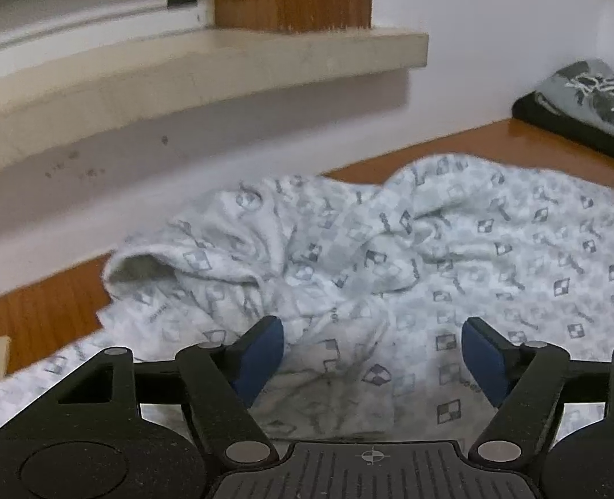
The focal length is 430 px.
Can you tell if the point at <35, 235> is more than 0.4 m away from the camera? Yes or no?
no
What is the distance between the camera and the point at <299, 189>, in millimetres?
265 mm
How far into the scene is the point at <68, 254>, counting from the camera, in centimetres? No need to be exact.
24 cm
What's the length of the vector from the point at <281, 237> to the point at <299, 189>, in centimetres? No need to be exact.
5 cm
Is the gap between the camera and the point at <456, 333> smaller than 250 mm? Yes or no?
yes
